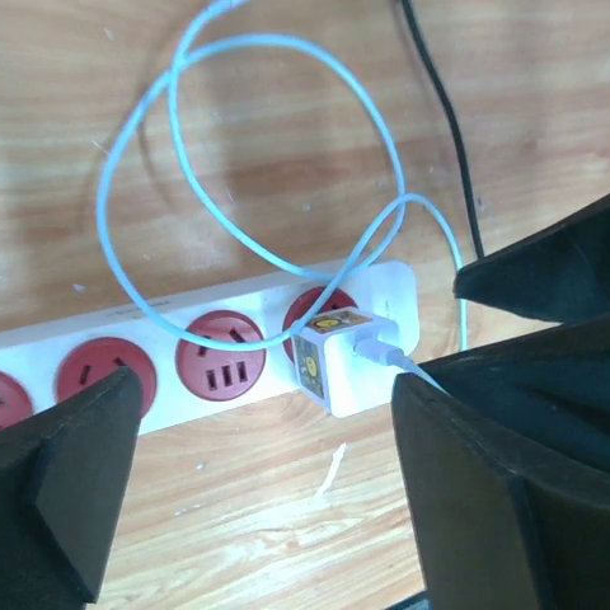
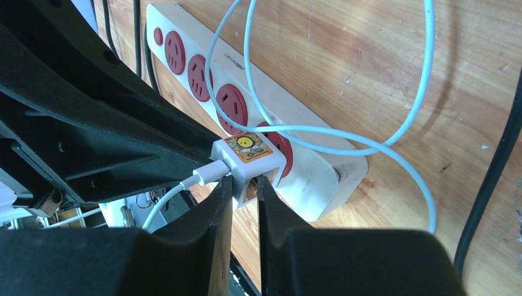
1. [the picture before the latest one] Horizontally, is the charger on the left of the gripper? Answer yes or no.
no
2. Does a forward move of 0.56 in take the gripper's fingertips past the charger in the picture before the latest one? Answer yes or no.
no
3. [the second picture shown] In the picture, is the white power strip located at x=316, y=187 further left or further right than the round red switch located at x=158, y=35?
right
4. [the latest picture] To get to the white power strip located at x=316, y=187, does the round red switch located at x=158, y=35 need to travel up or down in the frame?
down
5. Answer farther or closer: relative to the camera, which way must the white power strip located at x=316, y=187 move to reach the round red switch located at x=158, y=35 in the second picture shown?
farther
